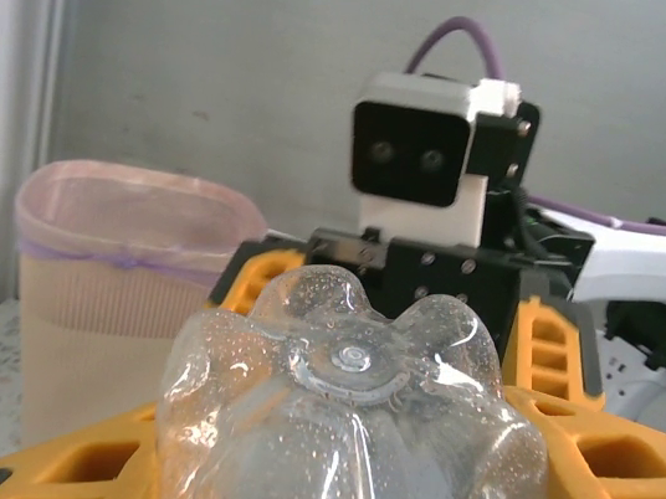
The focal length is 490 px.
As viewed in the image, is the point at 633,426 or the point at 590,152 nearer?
the point at 633,426

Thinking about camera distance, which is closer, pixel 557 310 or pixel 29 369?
pixel 557 310

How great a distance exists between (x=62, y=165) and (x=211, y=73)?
0.938ft

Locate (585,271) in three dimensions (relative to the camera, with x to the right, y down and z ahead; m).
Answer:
(0.173, 0.015, 0.328)

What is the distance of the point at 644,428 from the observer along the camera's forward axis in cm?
7.2

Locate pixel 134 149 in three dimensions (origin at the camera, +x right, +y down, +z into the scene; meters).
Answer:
(-0.331, -0.168, 0.819)

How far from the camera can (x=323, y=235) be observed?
0.702 ft

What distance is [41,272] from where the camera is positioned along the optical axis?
1.485 feet

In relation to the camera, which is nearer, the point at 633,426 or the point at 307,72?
the point at 633,426

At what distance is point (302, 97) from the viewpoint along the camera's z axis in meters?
0.764

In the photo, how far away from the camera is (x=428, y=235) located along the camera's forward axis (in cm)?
20.3

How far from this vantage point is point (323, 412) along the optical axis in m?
0.056

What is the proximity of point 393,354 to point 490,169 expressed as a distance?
128 mm

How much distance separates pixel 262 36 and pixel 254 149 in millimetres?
175

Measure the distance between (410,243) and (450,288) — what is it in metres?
0.024

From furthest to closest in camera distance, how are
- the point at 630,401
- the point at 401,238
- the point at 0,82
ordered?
the point at 0,82 → the point at 630,401 → the point at 401,238

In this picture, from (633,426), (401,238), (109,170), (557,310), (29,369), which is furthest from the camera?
(109,170)

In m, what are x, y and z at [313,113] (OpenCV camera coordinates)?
(-0.030, -0.216, 0.770)

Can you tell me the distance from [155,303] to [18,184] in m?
0.503

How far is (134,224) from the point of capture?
2.193ft

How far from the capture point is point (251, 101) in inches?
30.48

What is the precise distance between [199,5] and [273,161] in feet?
0.856

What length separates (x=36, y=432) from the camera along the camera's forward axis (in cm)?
54.3
